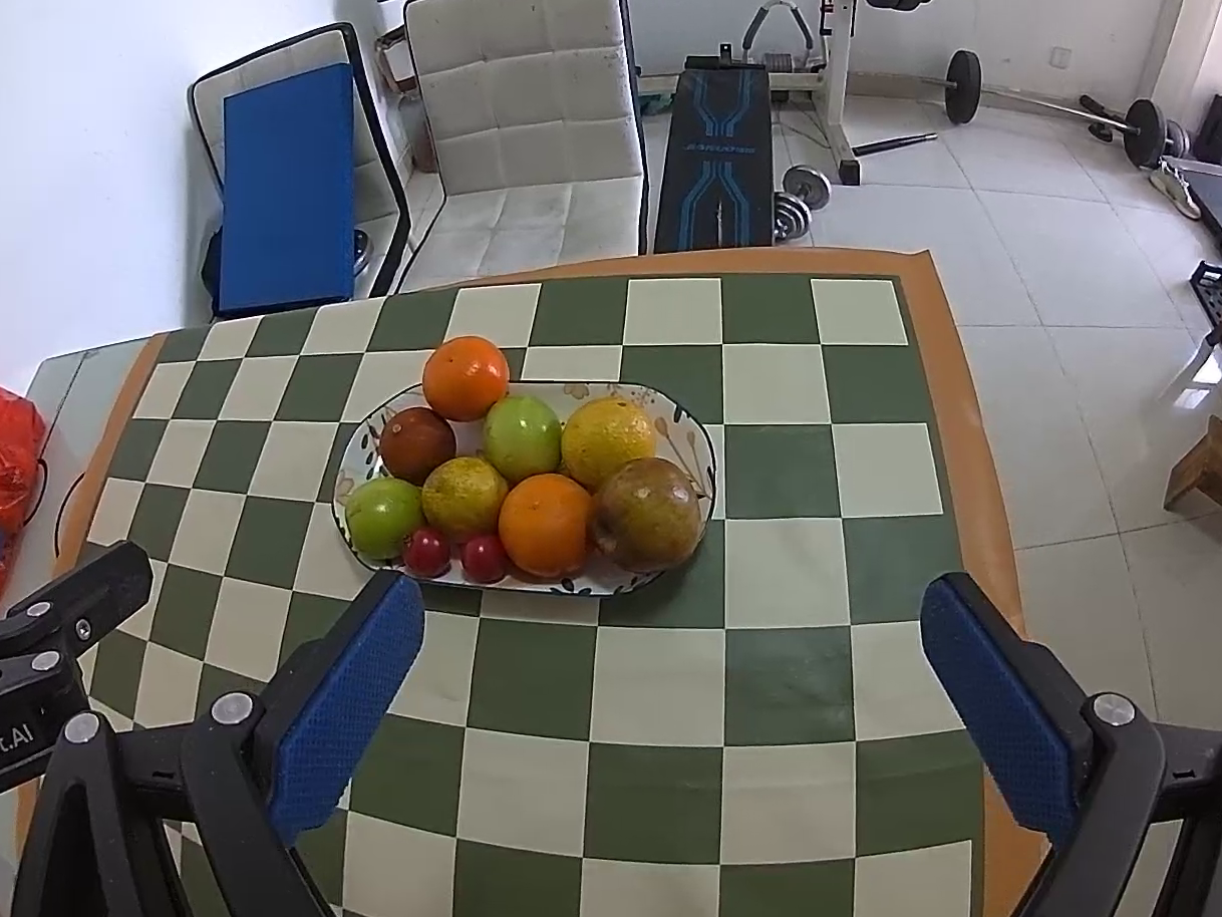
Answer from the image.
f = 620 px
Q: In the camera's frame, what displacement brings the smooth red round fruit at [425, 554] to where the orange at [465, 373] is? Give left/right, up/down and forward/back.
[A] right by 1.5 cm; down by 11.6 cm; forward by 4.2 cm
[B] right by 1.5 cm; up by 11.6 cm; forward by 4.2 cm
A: [B] right by 1.5 cm; up by 11.6 cm; forward by 4.2 cm
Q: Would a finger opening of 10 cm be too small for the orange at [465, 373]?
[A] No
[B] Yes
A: [A] No
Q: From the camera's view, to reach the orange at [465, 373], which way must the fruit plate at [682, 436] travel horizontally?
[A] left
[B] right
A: [A] left
